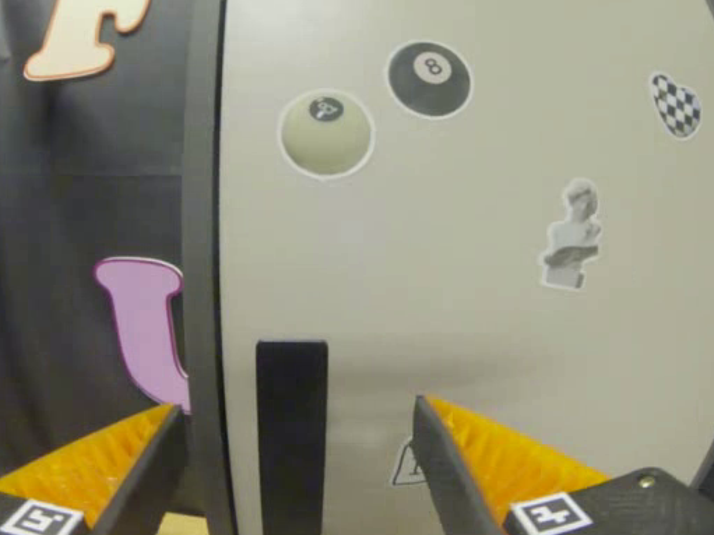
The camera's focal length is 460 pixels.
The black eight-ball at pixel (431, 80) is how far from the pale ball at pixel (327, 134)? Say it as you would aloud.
Six centimetres

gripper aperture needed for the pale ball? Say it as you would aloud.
Four centimetres

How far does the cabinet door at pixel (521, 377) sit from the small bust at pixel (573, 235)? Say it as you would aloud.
Nine centimetres

